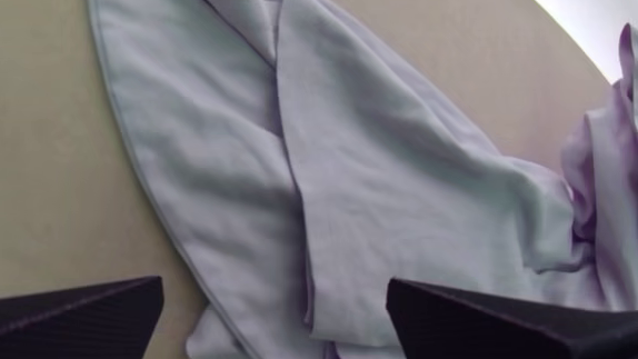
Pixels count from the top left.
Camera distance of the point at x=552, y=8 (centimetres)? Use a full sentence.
Relative to the camera, the point at x=552, y=8 sits at a depth of 43.9 centimetres.
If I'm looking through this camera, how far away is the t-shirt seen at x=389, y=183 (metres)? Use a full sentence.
Seen from the camera, the t-shirt seen at x=389, y=183 lies at a depth of 0.204 metres.
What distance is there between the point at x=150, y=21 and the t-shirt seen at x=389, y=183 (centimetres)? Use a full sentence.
distance from the point at x=150, y=21 to the t-shirt seen at x=389, y=183 is roughly 15.2 centimetres
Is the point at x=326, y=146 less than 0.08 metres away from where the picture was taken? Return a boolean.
false
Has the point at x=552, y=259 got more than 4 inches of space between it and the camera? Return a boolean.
true
